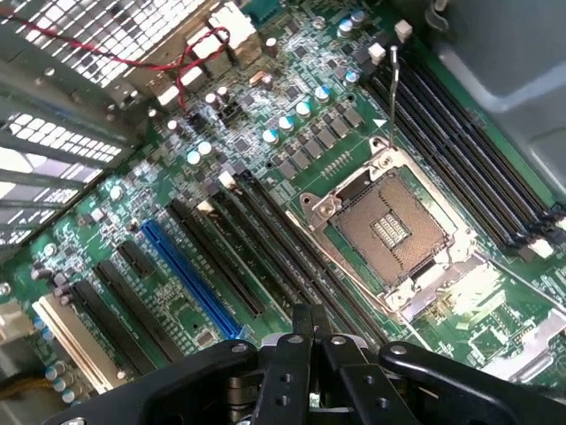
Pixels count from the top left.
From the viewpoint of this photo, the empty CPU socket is 216 mm away.
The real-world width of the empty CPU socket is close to 49 mm.
